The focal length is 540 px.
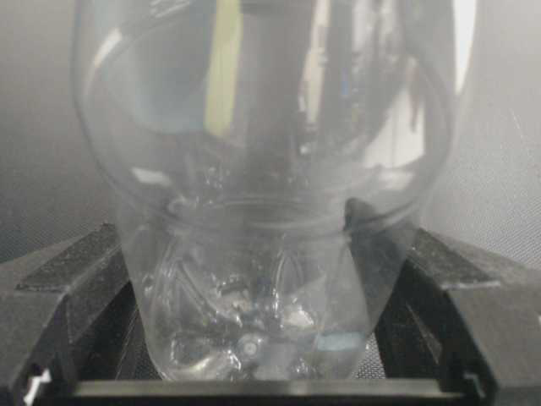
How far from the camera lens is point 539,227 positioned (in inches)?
4.19
